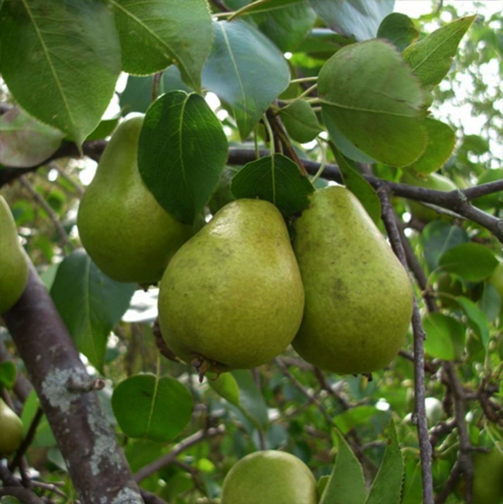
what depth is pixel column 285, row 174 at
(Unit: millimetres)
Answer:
Estimated at 536 millimetres.
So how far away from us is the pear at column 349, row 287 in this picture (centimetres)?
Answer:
Depth: 50.2 centimetres.
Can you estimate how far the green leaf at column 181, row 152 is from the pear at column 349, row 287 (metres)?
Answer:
It's about 0.109 metres.
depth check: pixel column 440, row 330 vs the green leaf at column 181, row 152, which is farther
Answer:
Pixel column 440, row 330 is the farther one.
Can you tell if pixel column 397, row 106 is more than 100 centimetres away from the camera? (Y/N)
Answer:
N
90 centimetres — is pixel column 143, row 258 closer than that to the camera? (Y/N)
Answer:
Y
